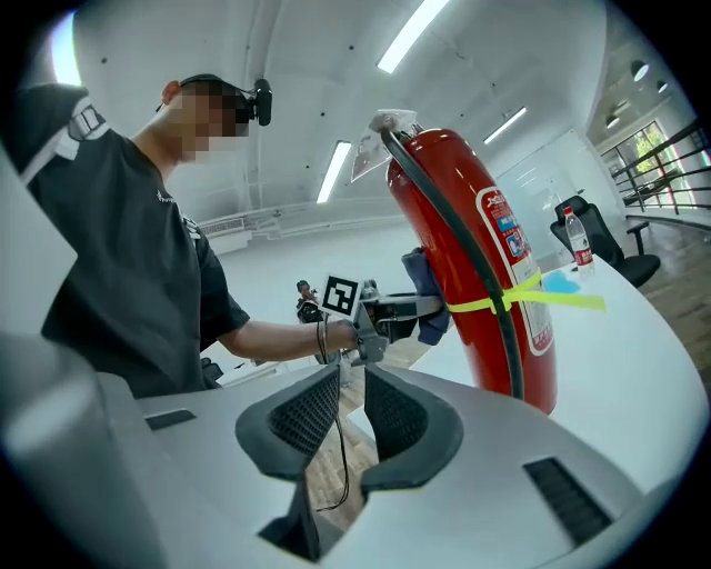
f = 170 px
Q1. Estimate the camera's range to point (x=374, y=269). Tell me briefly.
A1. I'd say 4.36 meters.

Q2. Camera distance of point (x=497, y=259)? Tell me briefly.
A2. I'd say 0.14 meters.

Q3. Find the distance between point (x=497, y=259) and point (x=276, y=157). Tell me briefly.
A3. ~3.38 meters

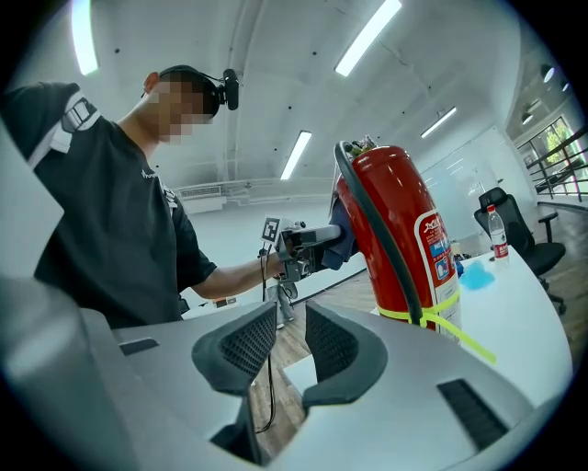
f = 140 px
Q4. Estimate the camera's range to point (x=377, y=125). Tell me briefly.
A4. I'd say 2.93 meters.

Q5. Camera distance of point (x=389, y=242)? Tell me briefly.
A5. I'd say 0.12 meters.

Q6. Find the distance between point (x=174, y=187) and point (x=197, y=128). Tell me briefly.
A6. ~1.68 meters

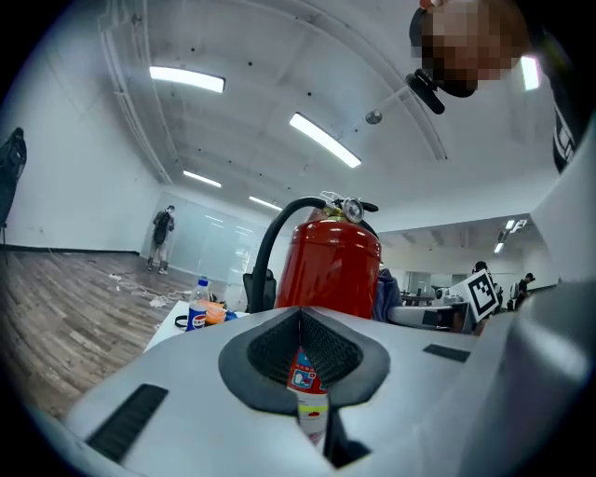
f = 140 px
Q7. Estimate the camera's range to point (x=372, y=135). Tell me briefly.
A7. I'd say 2.15 meters.

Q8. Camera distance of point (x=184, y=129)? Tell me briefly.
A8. I'd say 2.60 meters.

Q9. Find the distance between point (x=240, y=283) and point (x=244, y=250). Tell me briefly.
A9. ~1.23 meters

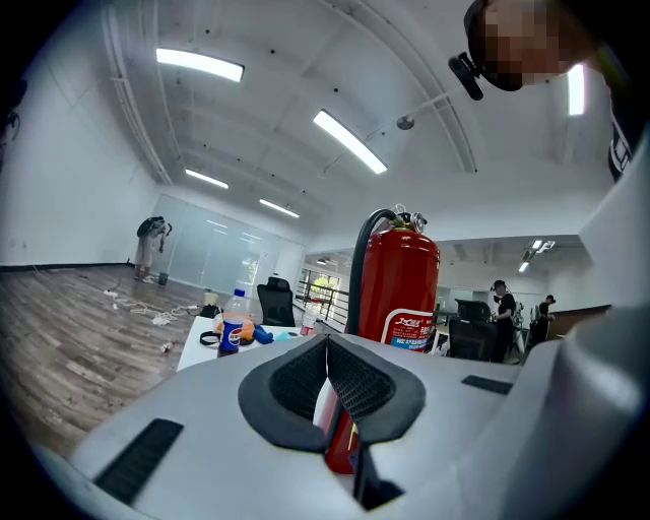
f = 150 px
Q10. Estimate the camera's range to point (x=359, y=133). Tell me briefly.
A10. I'd say 2.24 meters.

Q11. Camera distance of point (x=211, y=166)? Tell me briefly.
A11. I'd say 3.58 meters.

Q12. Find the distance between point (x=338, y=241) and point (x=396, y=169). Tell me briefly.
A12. ~2.52 meters

